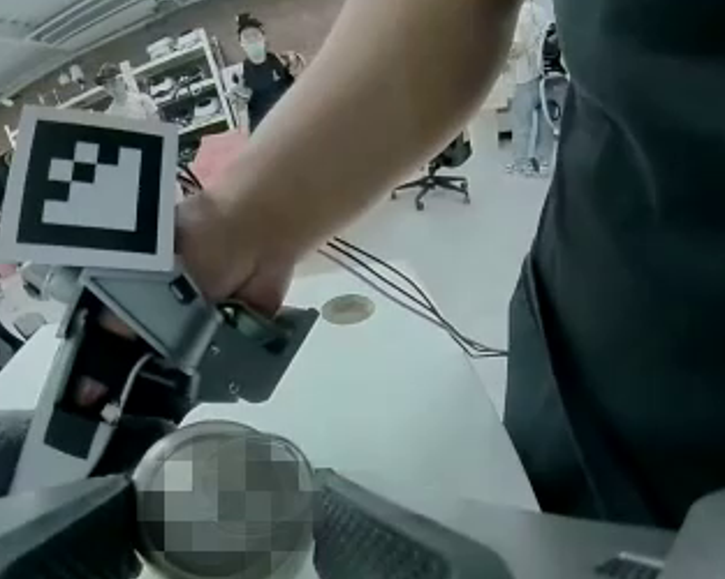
Question: Depth reading at the drink container at <221, 508>? A rough figure will do. Reply in plain English.
Answer: The camera is 90 millimeters from the drink container at <221, 508>.

Question: From this vantage point, how far off is pixel <105, 47>? A rough figure will do. Reply in plain English.
Answer: Approximately 3025 millimeters.

Question: camera to pixel <84, 77> distance pls
A rough figure will do. Reply in plain English.
Answer: Close to 2997 millimeters.

Question: Is pixel <392, 49> out past 100 millimeters from the camera? (Y/N)
Answer: Y

Question: Pixel <325, 559> is how far from the camera? A rough figure will do. Reply in plain English.
Answer: That's 100 millimeters.

Question: Is it more than 120 millimeters from the camera to pixel <17, 397>? (Y/N)
Answer: Y

